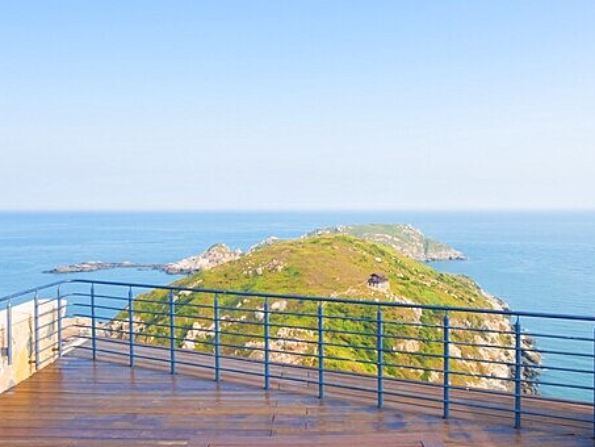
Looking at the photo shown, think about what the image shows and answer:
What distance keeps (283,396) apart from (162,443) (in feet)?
4.99

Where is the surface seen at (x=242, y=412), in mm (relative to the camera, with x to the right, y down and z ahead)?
(-487, 1732, 5596)

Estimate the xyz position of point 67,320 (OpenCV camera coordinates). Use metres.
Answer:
(-3.11, 1.32, 8.40)

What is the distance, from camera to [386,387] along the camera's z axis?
281 inches

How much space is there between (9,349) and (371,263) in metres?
38.4

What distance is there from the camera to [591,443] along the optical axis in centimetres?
468

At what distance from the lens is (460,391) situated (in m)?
5.93

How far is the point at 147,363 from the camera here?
7.50 m

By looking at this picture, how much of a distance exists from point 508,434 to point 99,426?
11.3ft

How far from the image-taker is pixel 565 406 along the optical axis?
18.2 ft

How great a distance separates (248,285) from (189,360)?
28889 millimetres

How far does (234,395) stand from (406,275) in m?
40.3

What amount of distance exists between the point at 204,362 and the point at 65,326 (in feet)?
7.46

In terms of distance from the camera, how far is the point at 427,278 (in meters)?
49.2

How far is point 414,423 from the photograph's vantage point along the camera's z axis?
204 inches

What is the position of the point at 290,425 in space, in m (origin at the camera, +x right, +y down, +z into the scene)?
(-0.04, 1.72, 5.19)

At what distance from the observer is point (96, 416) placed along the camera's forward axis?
5.54 metres

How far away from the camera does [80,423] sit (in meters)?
5.34
